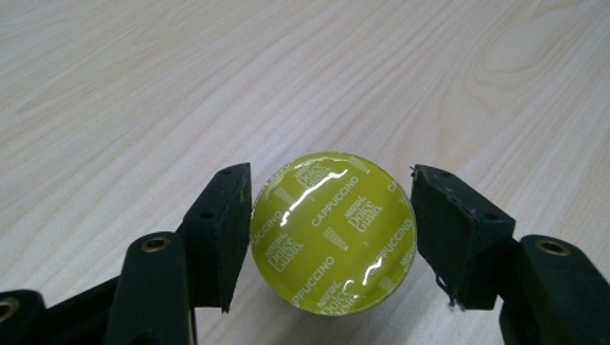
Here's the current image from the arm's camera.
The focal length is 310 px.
To grasp the green-topped cappuccino capsule at (333, 227), the gripper must open about 2 in.
The camera is separated from the green-topped cappuccino capsule at (333, 227) by 3 in.
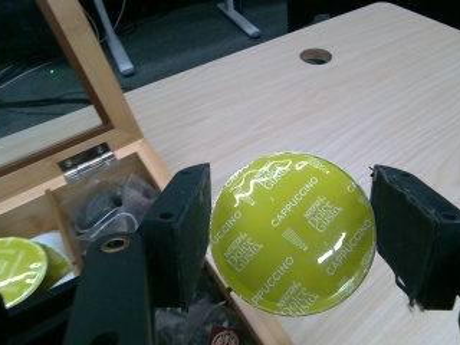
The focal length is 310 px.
The camera is separated from the green-topped cappuccino capsule at (292, 236) by 3 in.
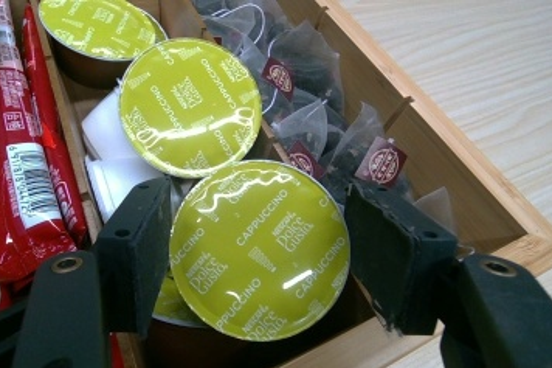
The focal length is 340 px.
The camera is separated from the green-topped cappuccino capsule at (259, 250) by 3 in.
